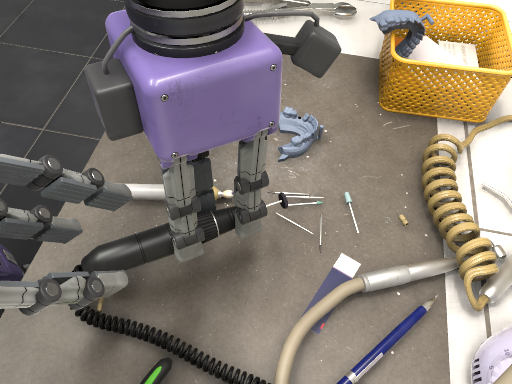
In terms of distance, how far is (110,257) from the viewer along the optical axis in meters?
0.354

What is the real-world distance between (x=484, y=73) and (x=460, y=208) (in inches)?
6.33

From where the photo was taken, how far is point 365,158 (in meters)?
0.514

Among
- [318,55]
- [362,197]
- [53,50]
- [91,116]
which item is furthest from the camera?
[53,50]

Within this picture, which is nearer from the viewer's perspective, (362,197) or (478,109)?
(362,197)

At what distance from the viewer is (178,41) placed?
231 millimetres

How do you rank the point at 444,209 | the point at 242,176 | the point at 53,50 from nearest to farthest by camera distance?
the point at 242,176 < the point at 444,209 < the point at 53,50

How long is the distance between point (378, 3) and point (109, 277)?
604mm

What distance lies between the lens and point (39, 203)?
4.492ft

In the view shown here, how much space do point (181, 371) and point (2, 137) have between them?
4.703 ft

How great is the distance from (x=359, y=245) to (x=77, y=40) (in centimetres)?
175.8

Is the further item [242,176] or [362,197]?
[362,197]

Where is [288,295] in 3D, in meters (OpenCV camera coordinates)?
(0.029, 0.094, 0.412)

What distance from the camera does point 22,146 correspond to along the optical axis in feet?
4.924

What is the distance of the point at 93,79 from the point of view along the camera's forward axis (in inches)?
9.85

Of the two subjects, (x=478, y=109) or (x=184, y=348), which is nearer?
(x=184, y=348)

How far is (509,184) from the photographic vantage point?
0.502 m

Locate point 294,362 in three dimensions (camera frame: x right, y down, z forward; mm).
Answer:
(32, 141, 377)

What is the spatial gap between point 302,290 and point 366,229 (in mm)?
96

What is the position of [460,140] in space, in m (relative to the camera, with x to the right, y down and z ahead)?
(0.243, -0.061, 0.539)

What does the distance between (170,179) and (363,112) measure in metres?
0.341

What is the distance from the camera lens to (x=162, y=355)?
1.233ft

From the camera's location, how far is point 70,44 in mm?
1829
